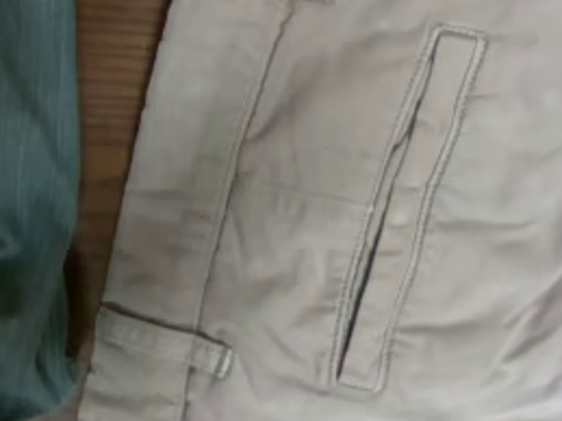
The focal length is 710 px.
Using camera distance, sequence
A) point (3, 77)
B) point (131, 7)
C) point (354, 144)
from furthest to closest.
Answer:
point (354, 144) > point (131, 7) > point (3, 77)

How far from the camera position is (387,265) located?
0.283 metres

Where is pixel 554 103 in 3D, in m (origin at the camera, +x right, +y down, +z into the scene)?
(0.106, -0.042, 0.274)

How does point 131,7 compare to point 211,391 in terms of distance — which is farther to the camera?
point 211,391

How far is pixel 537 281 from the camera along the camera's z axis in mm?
291

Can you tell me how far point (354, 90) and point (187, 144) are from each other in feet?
0.217

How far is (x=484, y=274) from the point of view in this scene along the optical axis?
11.35 inches

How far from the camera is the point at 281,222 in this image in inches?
10.82

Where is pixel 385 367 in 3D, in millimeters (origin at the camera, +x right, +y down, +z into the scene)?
(42, 64, 294)

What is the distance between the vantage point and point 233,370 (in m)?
0.287

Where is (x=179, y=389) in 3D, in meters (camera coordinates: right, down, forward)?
(-0.041, 0.071, 0.287)

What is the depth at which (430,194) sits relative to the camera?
27.8 centimetres

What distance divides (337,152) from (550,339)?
0.395ft

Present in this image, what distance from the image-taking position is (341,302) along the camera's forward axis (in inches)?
11.22

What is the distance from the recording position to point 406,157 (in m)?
0.274

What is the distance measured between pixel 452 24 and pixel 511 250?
0.093 meters

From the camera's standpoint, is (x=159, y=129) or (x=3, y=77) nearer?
(x=3, y=77)

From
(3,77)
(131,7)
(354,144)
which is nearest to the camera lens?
(3,77)

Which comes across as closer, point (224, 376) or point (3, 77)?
point (3, 77)

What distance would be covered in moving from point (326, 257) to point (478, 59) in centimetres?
9.6

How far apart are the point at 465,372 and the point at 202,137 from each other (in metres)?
0.145

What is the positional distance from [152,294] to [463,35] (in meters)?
0.155

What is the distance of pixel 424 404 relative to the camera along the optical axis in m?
0.300
